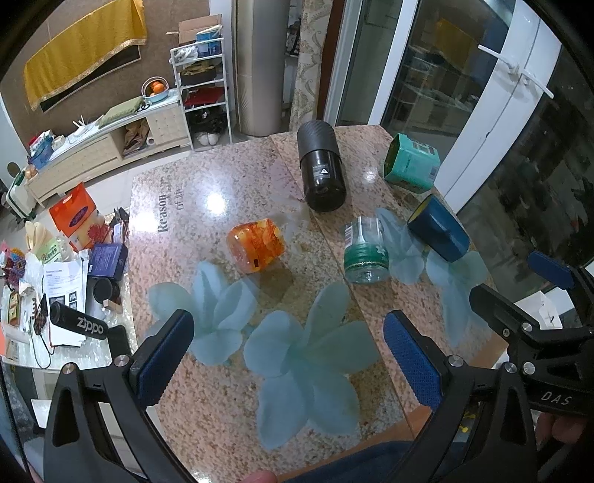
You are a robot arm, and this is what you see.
Measure the point at (107,202) to the point at (252,232), straight line. Answer in feet. Digits only.
5.5
The point at (107,202) is how far from the camera in feet? Digits only.
4.1
Which has the larger distance to the camera, the point at (258,106) or the point at (252,232)?
point at (258,106)
closer one? the point at (340,122) / the point at (397,216)
point at (397,216)
What distance separates the point at (150,127) from the camera in feet? Digits only.
4.2
